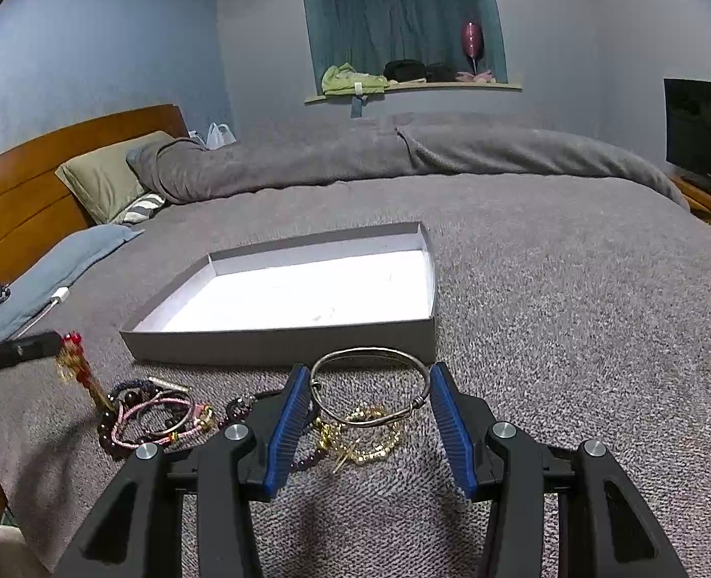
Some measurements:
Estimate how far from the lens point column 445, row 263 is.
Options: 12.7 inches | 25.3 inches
12.7 inches
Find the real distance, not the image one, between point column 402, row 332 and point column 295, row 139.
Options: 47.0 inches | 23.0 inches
47.0 inches
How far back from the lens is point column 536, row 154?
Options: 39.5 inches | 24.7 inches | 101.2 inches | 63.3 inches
24.7 inches
